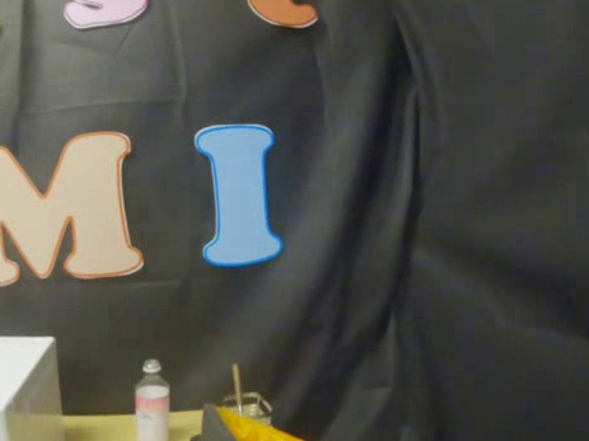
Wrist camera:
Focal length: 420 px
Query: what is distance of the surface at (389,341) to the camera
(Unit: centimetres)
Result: 91.0cm
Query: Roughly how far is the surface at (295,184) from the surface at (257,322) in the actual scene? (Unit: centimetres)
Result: 31.4cm
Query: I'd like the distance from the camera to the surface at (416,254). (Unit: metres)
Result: 0.893m
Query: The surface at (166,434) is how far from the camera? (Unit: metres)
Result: 0.600m
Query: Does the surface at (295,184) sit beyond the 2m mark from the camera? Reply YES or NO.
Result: NO
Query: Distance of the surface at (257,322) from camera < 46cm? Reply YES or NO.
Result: NO
